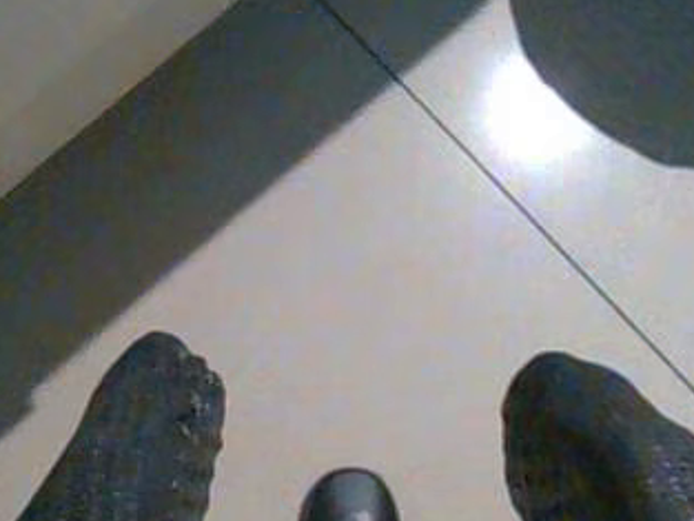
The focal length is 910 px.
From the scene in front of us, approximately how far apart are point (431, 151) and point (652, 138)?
0.17 m

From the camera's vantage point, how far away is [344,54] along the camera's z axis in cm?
68.7

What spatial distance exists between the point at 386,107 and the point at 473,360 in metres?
0.20

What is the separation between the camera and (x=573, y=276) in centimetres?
66.3

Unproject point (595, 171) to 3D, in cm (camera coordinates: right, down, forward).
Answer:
(18.3, -6.4, 68.0)

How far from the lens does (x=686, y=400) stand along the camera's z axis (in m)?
0.65

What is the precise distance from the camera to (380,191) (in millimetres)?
669

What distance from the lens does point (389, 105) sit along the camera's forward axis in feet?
2.24

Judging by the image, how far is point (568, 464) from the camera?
82mm

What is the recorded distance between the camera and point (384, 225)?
66.4 centimetres

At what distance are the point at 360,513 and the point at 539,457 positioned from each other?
0.53 m

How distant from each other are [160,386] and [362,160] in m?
0.59

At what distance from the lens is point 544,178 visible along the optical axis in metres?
0.68

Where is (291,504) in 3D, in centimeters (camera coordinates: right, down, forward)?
(-3.9, 17.2, 61.5)

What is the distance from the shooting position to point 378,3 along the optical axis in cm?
69.7

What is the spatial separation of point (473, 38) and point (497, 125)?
0.07 m

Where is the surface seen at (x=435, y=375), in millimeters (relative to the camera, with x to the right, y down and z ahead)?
(63, 84, 641)

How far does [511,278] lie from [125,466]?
23.79 inches
